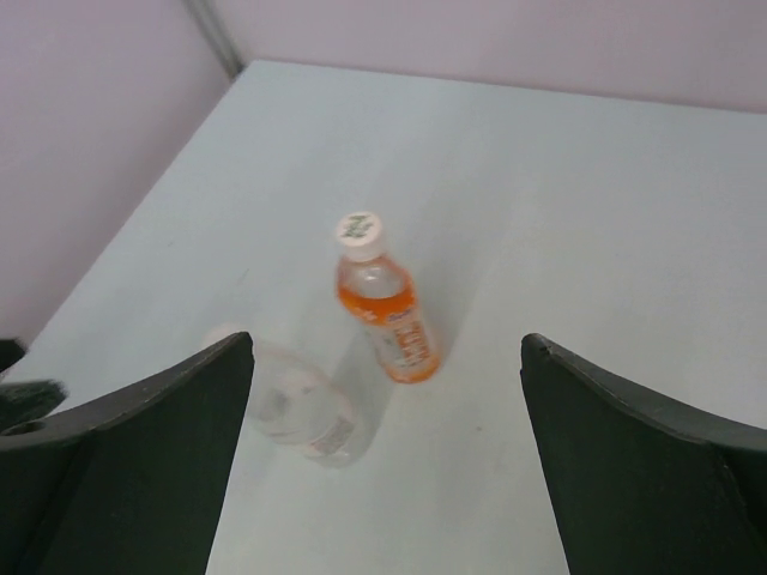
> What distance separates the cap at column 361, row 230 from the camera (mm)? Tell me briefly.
295 mm from the camera.
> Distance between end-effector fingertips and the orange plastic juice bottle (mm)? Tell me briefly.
Something like 172 mm.
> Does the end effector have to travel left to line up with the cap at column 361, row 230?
Yep.
